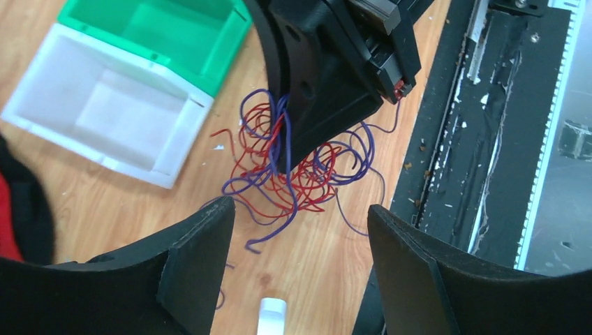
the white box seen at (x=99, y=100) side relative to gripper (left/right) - left
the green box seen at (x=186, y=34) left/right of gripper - left
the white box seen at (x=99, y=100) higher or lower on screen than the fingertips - higher
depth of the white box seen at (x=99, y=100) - 0.40 m
